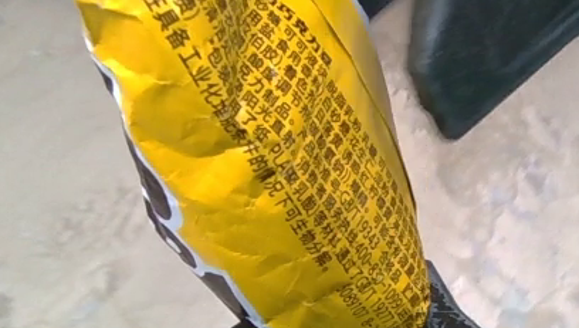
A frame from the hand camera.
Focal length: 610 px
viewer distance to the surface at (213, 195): 73 mm
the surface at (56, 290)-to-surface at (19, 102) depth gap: 126 mm
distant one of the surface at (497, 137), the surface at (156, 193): the surface at (497, 137)
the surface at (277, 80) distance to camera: 73 mm
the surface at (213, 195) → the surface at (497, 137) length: 453 mm
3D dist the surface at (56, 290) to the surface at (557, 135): 394 mm
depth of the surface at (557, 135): 482 mm
